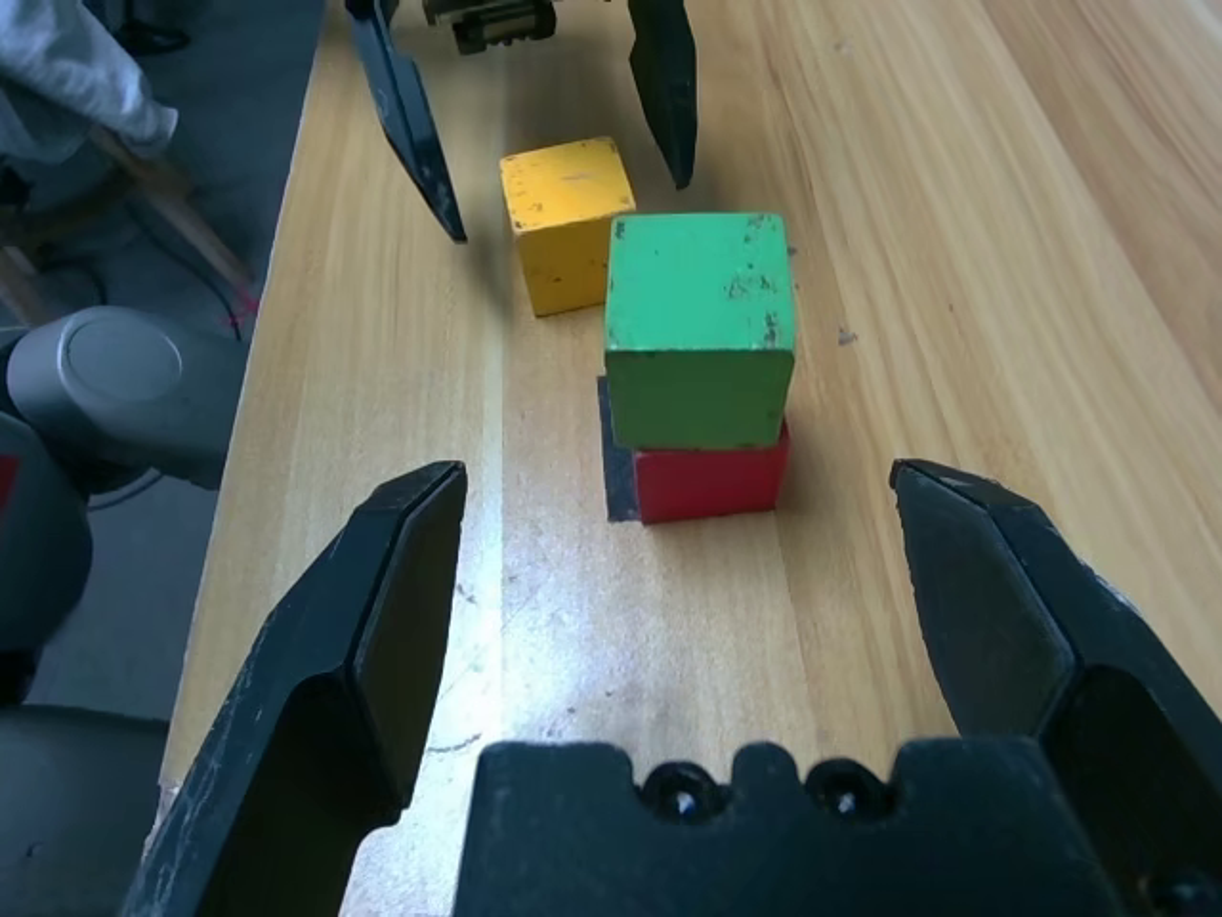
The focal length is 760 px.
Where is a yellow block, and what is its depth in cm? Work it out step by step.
Location: (566, 191)
Opposite edges: (557, 147), (595, 304)
Apparent size = sqrt((595 - 557)**2 + (304 - 147)**2) = 162 px
Real size ~ 5.3 cm
Distance = focal length * real size / apparent size = 760 * 5.3 / 162 = 24.9 cm
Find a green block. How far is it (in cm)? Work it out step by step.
Location: (697, 281)
Opposite edges: (699, 214), (699, 447)
Apparent size = 447 - 214 = 233 px
Real size ~ 5.4 cm
Distance = focal length * real size / apparent size = 760 * 5.4 / 233 = 17.6 cm
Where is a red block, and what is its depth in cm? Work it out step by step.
Location: (680, 486)
Opposite edges: (638, 493), (782, 466)
Apparent size = sqrt((782 - 638)**2 + (493 - 466)**2) = 147 px
Real size ~ 3.9 cm
Distance = focal length * real size / apparent size = 760 * 3.9 / 147 = 20.2 cm
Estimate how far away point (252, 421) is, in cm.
24.6
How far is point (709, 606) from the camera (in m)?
0.204
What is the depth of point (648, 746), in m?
0.187
